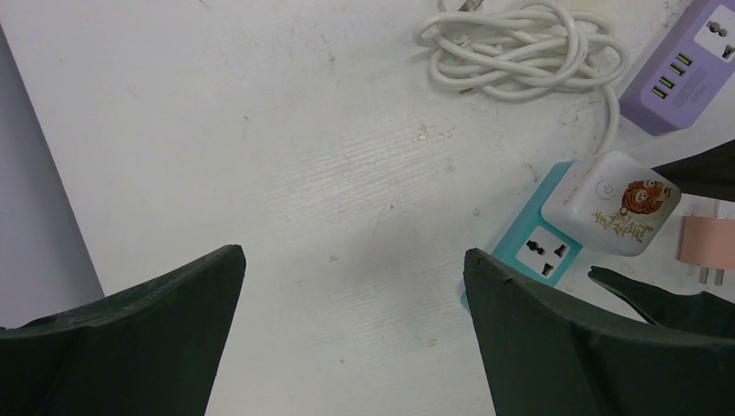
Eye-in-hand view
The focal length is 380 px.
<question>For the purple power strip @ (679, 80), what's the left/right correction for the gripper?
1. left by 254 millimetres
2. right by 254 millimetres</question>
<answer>2. right by 254 millimetres</answer>
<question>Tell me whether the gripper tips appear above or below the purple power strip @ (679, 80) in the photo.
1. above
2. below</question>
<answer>2. below</answer>
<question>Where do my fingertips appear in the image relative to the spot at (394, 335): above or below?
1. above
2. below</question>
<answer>1. above</answer>
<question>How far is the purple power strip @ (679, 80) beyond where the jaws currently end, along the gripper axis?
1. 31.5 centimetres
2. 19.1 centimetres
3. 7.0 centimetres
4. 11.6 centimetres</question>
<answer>2. 19.1 centimetres</answer>
